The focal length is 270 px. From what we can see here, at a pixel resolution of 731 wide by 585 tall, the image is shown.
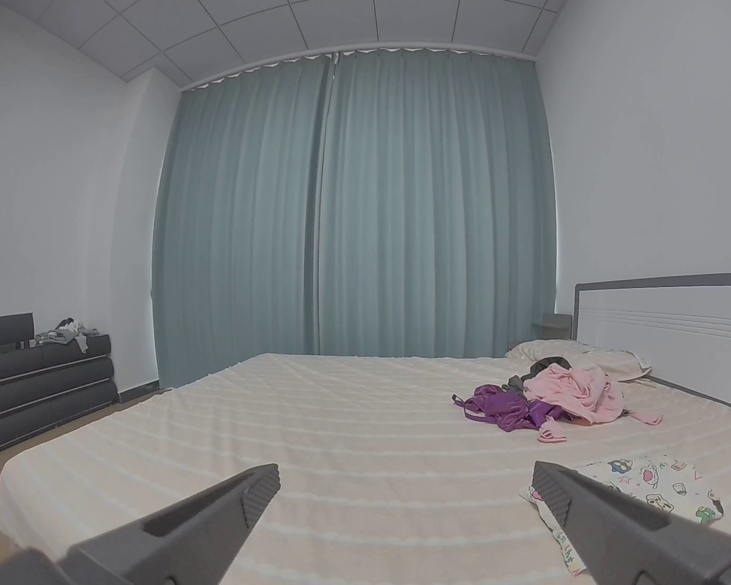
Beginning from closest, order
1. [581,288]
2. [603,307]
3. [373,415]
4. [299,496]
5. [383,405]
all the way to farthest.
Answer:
[299,496] → [373,415] → [383,405] → [603,307] → [581,288]

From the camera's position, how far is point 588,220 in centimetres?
129.7

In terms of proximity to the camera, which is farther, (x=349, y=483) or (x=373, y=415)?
(x=373, y=415)

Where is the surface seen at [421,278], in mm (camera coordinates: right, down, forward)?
(364, -94, 1768)

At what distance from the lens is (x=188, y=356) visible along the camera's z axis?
1.972 meters

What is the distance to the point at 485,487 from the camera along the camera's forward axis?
0.352m

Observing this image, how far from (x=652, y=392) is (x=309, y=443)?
1193mm

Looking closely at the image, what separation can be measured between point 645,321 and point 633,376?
0.846 ft

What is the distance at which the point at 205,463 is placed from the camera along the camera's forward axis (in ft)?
1.440

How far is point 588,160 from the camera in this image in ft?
4.094

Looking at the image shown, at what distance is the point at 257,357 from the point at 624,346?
76.53 inches

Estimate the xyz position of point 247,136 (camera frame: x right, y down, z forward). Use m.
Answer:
(-0.970, -1.274, 2.025)

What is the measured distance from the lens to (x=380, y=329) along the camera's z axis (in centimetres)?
178.6

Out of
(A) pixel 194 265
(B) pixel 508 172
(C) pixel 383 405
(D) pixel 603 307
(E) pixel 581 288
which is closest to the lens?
(C) pixel 383 405

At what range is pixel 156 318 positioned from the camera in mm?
2045

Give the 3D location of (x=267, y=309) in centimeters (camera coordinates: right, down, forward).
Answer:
(-68.4, 10.5, 187.4)

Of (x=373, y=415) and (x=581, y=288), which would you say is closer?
(x=373, y=415)

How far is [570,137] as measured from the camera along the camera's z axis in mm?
1424

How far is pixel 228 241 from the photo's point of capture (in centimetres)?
196.1

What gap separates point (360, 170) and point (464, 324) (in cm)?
127.9

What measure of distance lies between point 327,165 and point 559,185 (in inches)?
65.41

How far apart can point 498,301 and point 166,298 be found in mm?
2579
